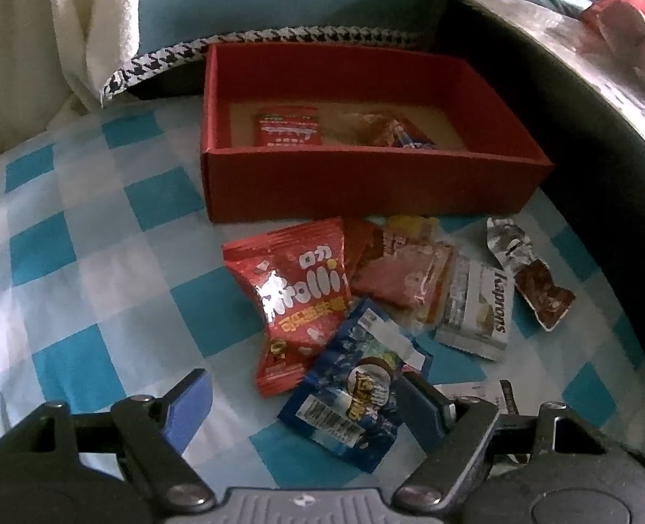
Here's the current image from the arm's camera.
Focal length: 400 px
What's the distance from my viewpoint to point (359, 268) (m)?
0.273 metres.

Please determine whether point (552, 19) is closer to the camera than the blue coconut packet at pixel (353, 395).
No.

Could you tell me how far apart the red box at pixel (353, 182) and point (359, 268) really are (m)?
0.062 metres.

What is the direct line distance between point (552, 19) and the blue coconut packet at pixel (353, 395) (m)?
0.589 metres.

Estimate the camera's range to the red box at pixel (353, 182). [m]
0.279 metres.

